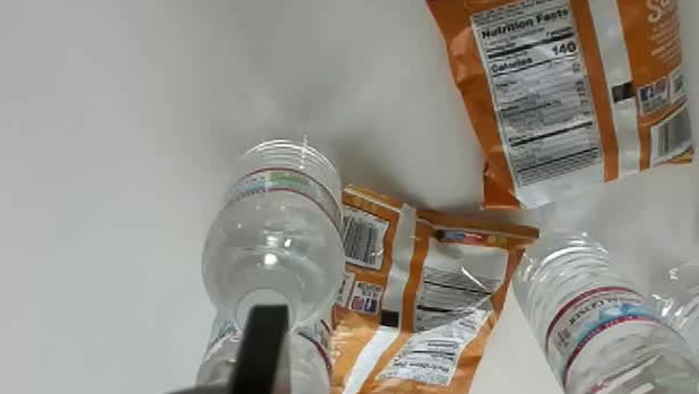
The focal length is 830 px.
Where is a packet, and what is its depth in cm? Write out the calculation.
Pixel: (559, 24)
Endpoints: (463, 97), (679, 34)
Span in the image = √((679 − 463)² + (97 − 34)²) = 225 px
Actual span ≈ 12.3 cm
Depth = focal length × actual span ÷ span in the image = 830 × 12.3 ÷ 225 = 45.4 cm
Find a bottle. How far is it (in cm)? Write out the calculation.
Pixel: (619, 358)
Endpoints: (559, 381), (666, 325)
Span in the image = √((666 − 559)² + (381 − 325)²) = 121 px
Actual span ≈ 5.8 cm
Depth = focal length × actual span ÷ span in the image = 830 × 5.8 ÷ 121 = 39.8 cm
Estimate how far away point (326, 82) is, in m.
0.490
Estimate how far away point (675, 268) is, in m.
0.543
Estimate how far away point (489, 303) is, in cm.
51.1
